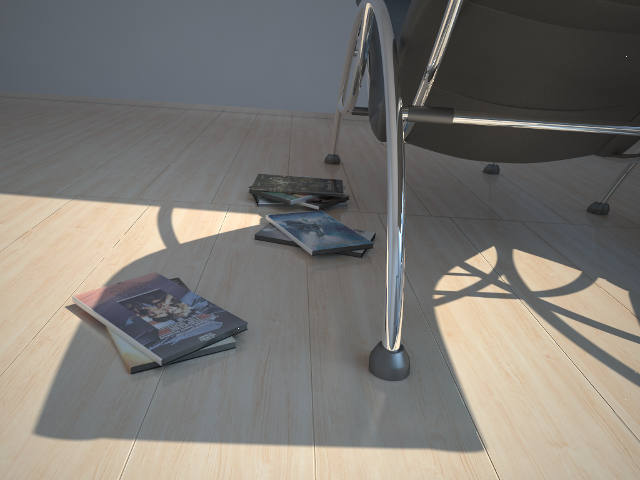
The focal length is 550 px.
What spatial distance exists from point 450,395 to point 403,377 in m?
0.08

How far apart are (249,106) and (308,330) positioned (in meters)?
3.16

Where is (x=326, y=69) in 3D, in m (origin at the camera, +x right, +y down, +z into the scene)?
(0.05, -1.21, 3.93)

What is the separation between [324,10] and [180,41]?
102cm

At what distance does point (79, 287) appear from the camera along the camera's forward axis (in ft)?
3.94

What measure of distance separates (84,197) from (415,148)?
1895 millimetres

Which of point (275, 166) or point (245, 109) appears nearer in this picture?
point (275, 166)

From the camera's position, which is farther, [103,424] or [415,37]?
[415,37]

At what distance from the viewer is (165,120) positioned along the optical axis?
342 centimetres

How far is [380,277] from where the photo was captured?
137 centimetres

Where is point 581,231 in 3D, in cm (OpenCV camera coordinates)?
(88, -3, 185)

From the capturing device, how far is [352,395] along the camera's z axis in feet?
2.97

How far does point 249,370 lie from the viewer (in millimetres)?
950

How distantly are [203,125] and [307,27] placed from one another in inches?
43.8

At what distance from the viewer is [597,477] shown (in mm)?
767

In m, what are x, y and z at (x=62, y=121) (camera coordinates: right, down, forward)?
(-1.46, -0.67, 3.14)

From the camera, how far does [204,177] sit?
7.15 ft

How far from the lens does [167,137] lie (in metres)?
2.92

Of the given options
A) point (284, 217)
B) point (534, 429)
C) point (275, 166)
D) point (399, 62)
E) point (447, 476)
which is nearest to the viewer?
point (447, 476)

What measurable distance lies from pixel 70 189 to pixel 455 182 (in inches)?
60.2

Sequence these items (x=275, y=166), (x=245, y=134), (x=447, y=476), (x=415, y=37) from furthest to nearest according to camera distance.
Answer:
(x=245, y=134), (x=275, y=166), (x=415, y=37), (x=447, y=476)

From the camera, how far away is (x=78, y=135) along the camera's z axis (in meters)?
2.79

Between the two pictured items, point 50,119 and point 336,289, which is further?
point 50,119
